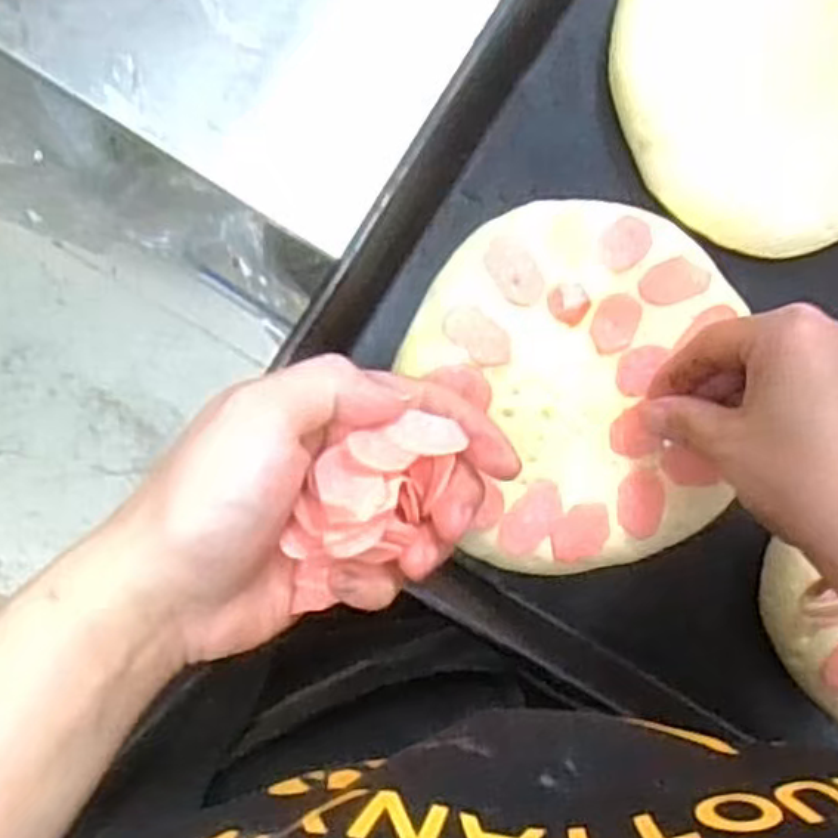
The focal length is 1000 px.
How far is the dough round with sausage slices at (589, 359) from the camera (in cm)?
40.4
